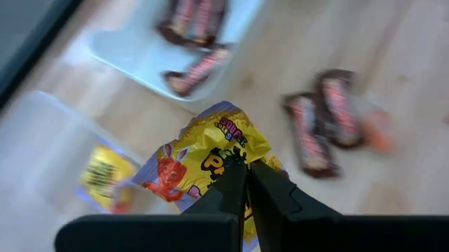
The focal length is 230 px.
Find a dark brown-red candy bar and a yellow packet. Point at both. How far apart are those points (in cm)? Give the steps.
Dark brown-red candy bar: pixel (316, 157), depth ~ 23.0 cm
Yellow packet: pixel (186, 165), depth ~ 11.0 cm
Difference in the image plane ~ 11.1 cm
Depth difference = 23.0 - 11.0 = 12.0 cm
Distance = sqrt(difference in the image plane**2 + depth difference**2) = sqrt(11.1**2 + 12.0**2) = 16.3 cm
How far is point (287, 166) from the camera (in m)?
0.253
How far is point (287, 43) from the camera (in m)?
0.284
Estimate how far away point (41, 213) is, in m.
0.273
